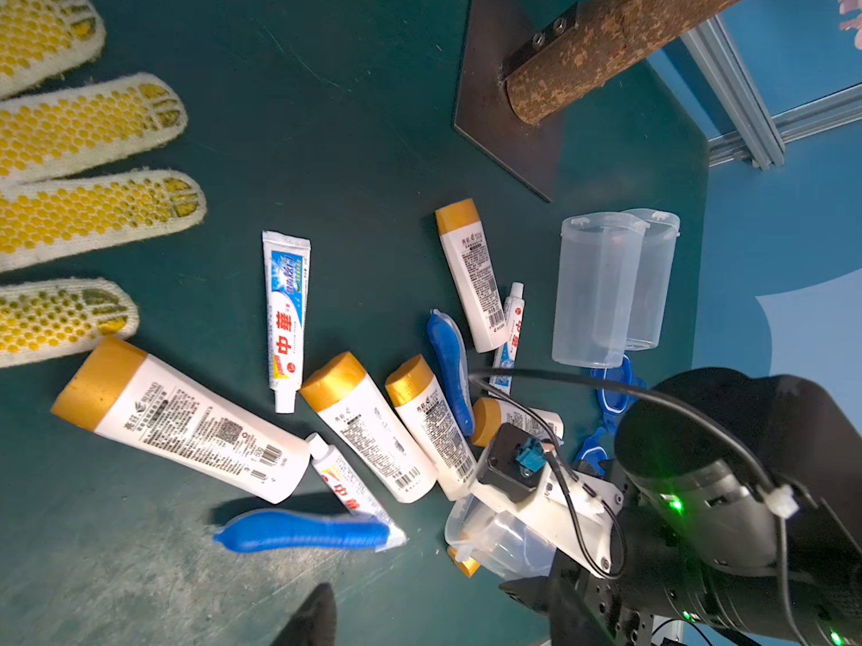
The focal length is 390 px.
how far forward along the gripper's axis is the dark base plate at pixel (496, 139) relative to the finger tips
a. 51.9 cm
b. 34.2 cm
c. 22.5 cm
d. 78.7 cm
b
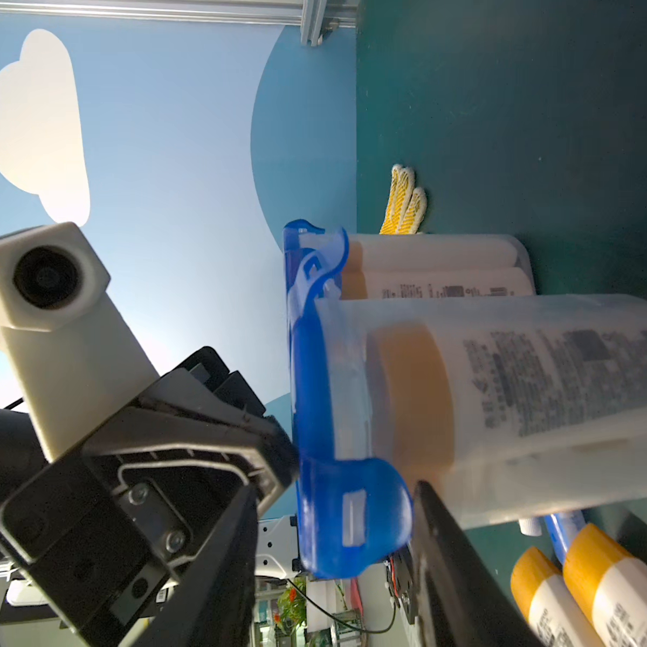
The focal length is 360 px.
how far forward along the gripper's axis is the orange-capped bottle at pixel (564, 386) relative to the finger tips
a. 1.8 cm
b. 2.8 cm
b
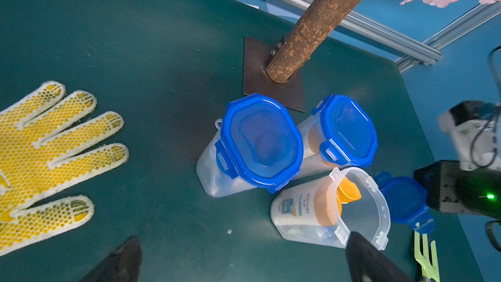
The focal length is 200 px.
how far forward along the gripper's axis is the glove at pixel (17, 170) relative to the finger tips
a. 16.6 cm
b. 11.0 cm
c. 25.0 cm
b
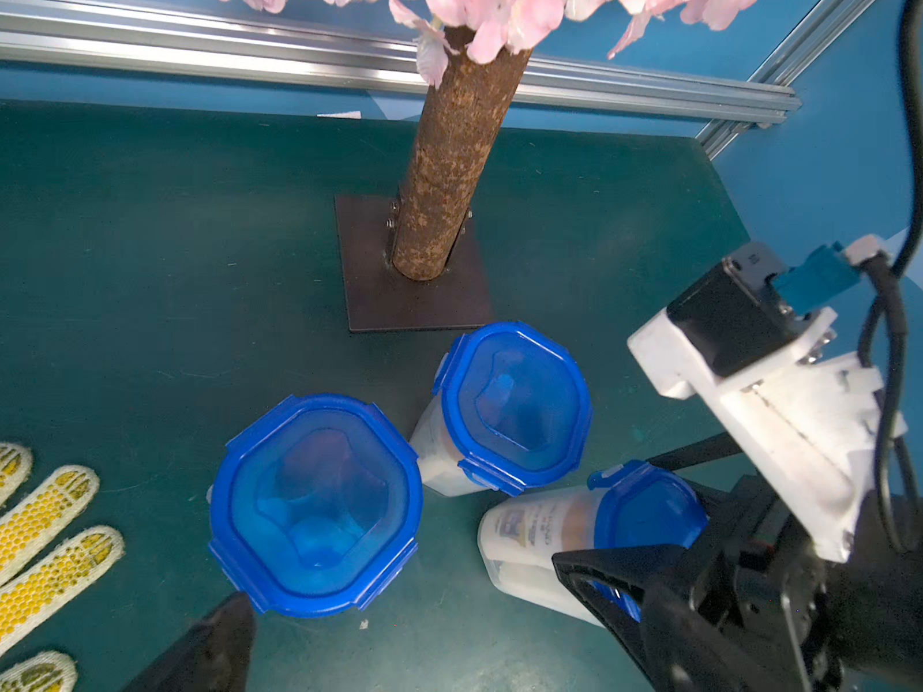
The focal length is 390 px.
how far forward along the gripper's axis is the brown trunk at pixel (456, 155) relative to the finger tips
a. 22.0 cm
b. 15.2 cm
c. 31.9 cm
a
